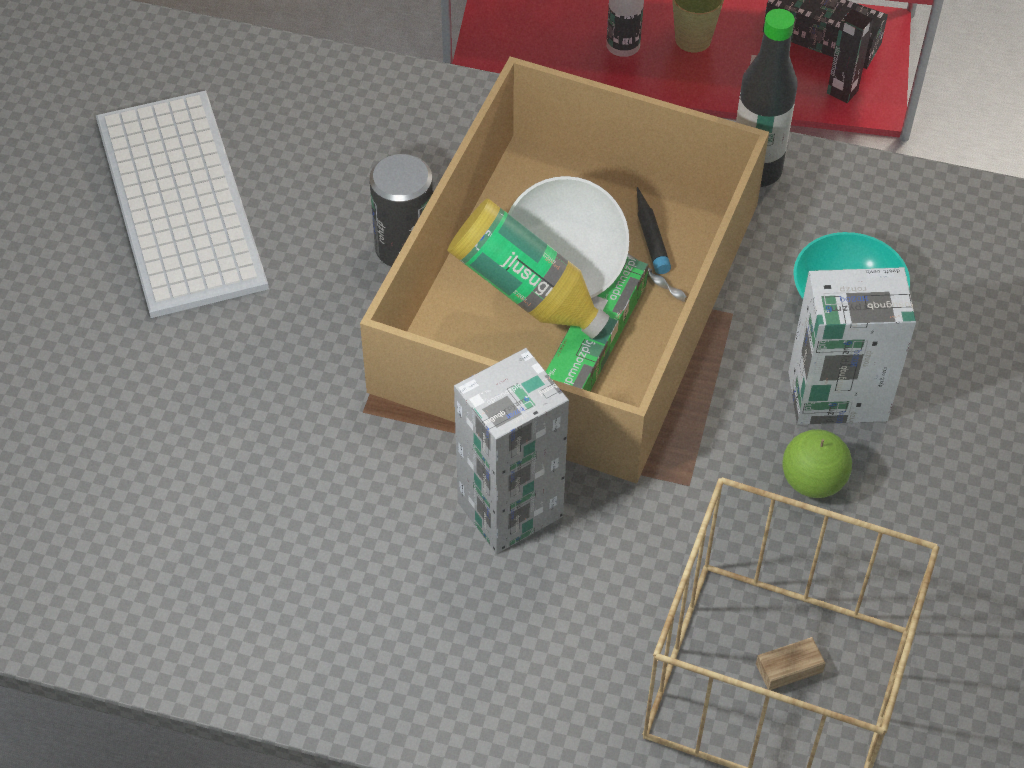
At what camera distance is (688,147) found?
2153 millimetres

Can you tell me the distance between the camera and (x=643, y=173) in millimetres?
2215

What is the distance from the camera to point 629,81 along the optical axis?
11.282 feet

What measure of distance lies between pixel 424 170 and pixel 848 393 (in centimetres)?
49.9

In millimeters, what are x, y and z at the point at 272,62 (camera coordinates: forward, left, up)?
(2320, 284, 382)

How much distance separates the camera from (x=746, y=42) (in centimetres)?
349.6

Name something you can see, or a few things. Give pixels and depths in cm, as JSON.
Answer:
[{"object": "bottle", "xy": [771, 91], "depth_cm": 209.1}, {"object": "bowl", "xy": [577, 226], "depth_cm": 209.0}]

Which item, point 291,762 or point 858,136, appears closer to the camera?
point 291,762

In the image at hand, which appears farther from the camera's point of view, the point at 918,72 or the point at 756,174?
the point at 918,72

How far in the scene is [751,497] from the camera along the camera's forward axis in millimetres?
1970

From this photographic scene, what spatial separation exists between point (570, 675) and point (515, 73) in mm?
697

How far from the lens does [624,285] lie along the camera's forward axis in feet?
6.813

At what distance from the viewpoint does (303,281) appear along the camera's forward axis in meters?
2.128

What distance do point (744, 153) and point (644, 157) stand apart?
0.124m

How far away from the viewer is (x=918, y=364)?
2068 mm

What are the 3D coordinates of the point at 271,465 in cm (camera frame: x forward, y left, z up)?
(198.9, 24.5, -8.3)

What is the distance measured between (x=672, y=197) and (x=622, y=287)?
0.572 ft

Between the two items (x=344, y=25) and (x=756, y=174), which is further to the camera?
(x=344, y=25)
